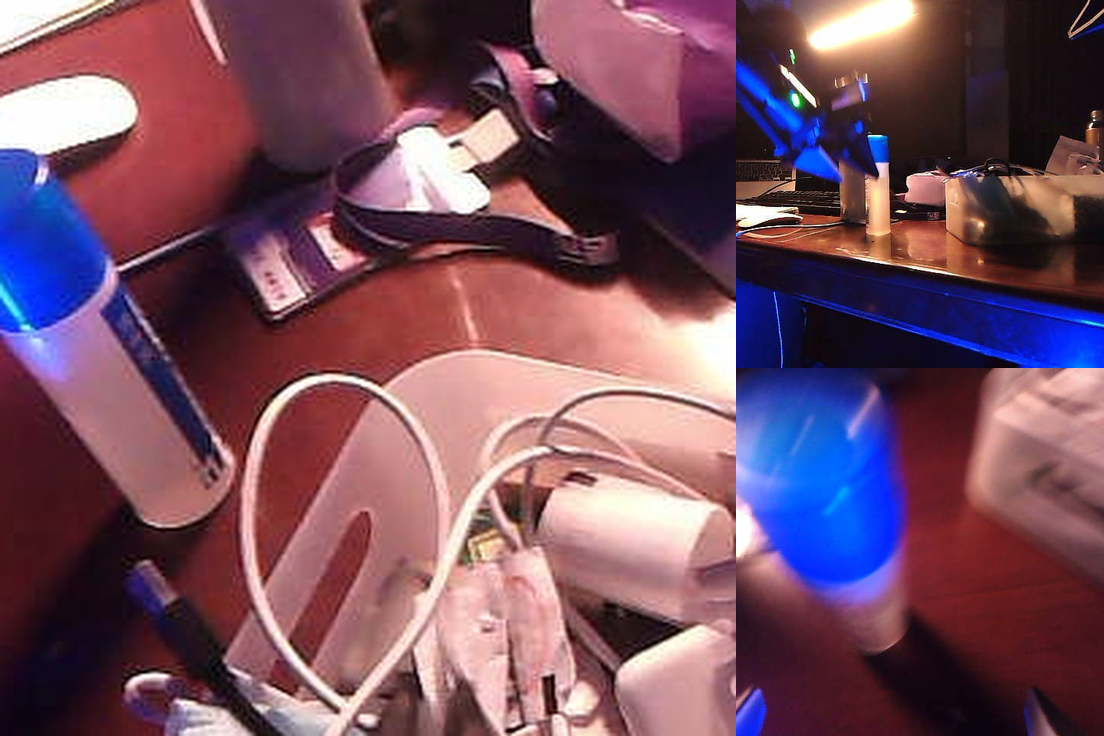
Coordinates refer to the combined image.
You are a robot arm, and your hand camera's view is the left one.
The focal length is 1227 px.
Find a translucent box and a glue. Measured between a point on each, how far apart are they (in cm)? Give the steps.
Translucent box: at (450, 390), depth ≈ 35.6 cm
Glue: at (74, 315), depth ≈ 36.5 cm
Offset across the image ≈ 11.4 cm
Depth offset = 36.5 - 35.6 = 0.9 cm
Total distance = √(offset across the image² + depth offset²) = √(11.4² + 0.9²) = 11.4 cm
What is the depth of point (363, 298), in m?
0.502
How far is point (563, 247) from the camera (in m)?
0.493
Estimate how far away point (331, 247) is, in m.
0.522
